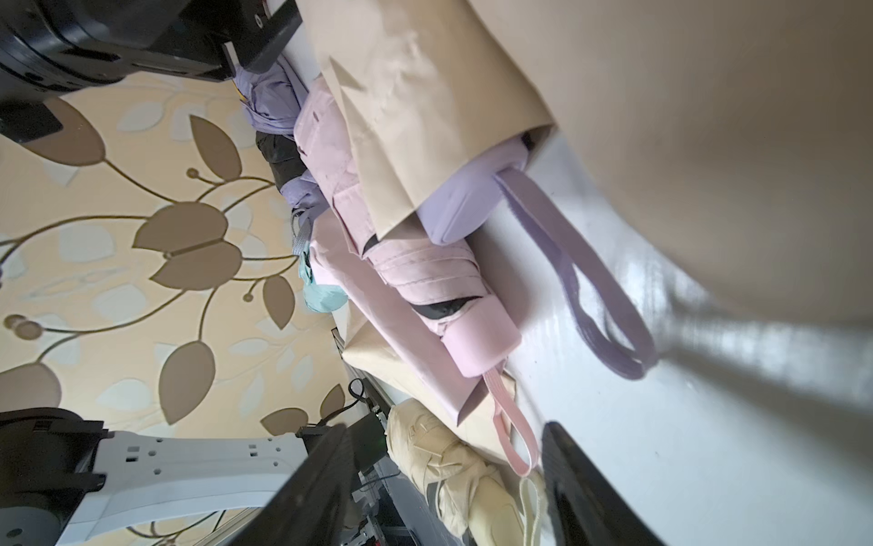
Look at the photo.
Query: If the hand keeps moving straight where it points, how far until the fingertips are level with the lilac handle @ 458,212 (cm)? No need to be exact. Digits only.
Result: 3
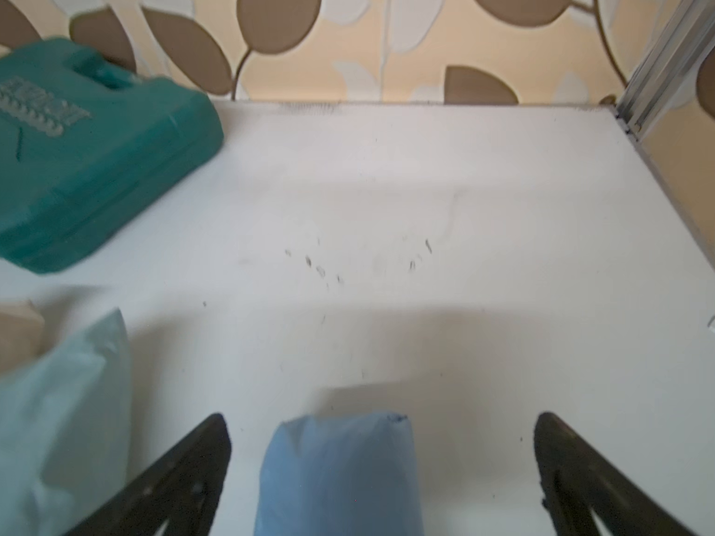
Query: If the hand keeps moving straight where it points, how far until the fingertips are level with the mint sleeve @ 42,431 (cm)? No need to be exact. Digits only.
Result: 2
